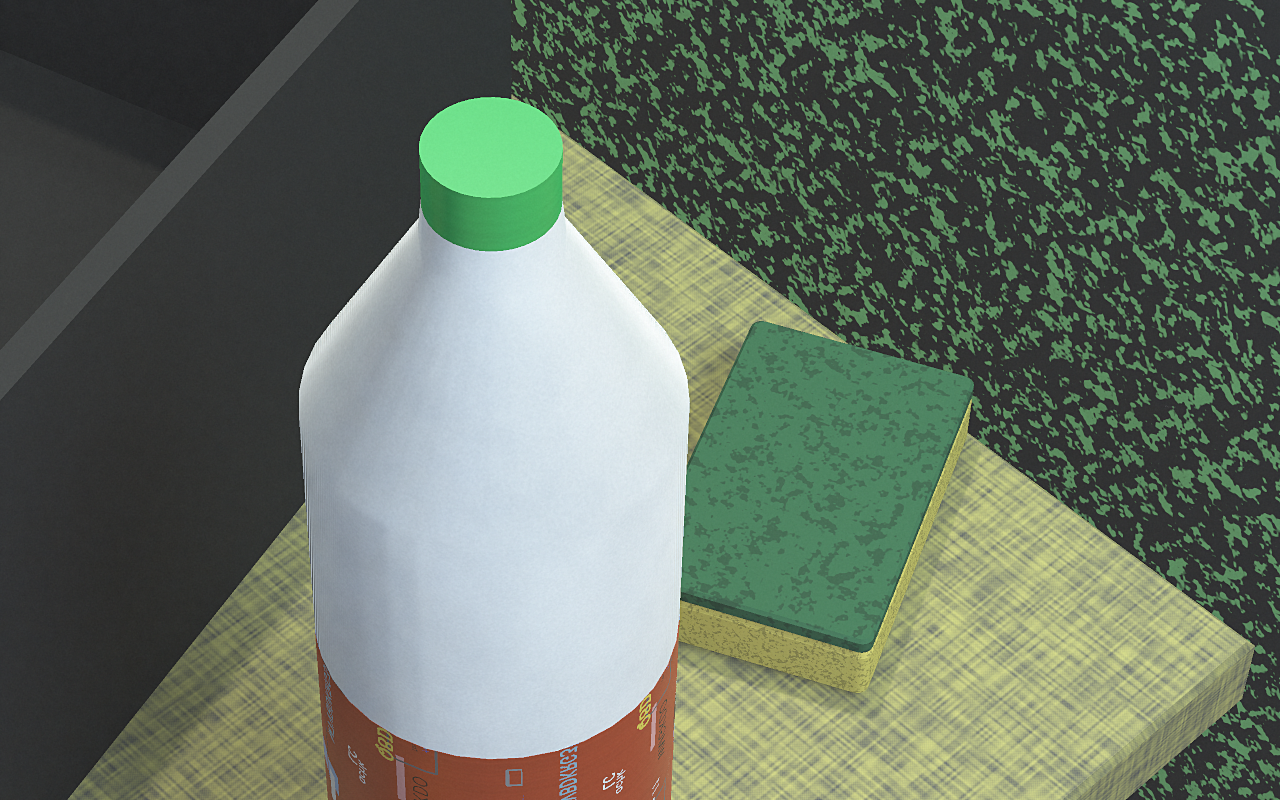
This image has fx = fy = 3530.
* **nearer to lens (the bottle seen at (495, 496) / the sponge seen at (814, 502)):** the bottle
* **range to the spot at (846, 385):** 1.08 meters
* **which farther the spot at (8, 738) or the spot at (771, 172):** the spot at (771, 172)
* **range to the spot at (242, 100):** 0.95 meters
